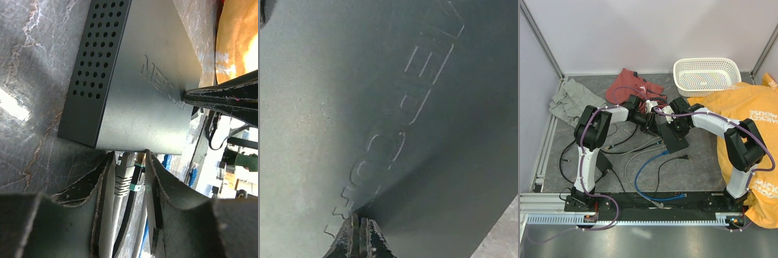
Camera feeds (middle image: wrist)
Q1. Can you measure point (465, 90) to point (291, 97)?
1: 1 inch
2: 2 inches
A1. 2

Q2. Can you measure point (327, 230) to point (303, 111)?
1: 6 inches
2: 3 inches
3: 2 inches
4: 4 inches
A2. 3

Q3. Can you measure point (282, 9) to point (504, 254)?
1: 18 inches
2: 10 inches
3: 5 inches
4: 3 inches
A3. 3

